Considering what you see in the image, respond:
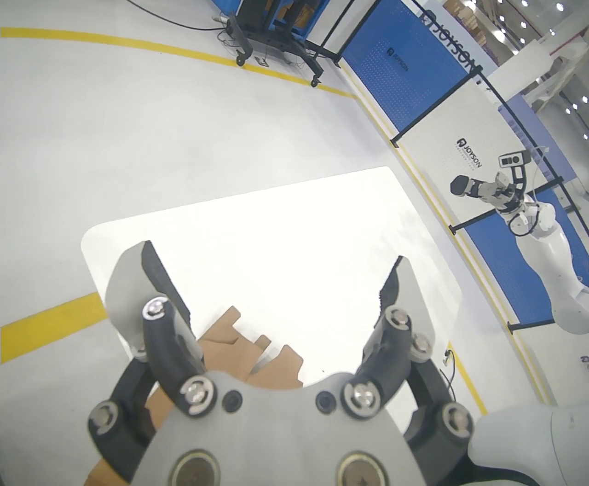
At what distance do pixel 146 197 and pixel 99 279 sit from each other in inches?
32.08

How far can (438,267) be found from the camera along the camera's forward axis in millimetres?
796

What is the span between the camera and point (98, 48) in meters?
1.092

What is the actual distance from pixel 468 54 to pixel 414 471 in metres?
3.856

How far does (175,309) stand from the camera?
3.43 inches

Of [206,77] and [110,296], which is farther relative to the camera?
[206,77]

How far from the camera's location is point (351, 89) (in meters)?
3.108

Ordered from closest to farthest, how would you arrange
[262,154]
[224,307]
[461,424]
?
[461,424], [224,307], [262,154]

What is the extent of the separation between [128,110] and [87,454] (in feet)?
4.527

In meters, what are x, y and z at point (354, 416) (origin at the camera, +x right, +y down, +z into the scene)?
(0.018, 0.042, 0.053)

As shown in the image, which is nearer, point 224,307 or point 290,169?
point 224,307

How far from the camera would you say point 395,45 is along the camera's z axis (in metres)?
2.656

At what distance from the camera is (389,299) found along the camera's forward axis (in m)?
0.103

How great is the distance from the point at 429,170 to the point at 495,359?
2.342 metres

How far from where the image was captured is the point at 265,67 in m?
2.006

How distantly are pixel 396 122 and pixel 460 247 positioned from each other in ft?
6.253

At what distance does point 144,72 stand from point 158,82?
0.093 m

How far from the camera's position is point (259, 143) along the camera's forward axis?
1494mm

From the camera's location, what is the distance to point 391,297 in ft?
0.335

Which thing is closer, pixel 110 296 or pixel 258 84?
pixel 110 296

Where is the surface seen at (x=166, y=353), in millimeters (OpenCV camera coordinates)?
(-37, 34, 70)

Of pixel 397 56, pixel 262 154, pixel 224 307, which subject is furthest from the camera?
pixel 397 56

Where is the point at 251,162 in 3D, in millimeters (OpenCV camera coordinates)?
(-191, -530, 1371)
